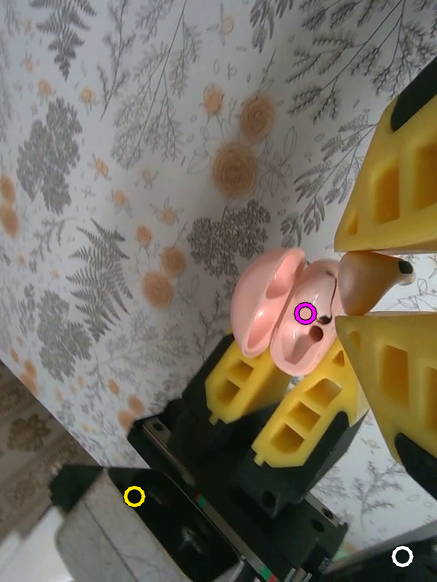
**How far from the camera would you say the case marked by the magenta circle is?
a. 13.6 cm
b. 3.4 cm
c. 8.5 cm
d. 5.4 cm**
a

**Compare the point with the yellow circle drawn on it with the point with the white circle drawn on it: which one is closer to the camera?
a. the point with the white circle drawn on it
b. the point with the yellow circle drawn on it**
b

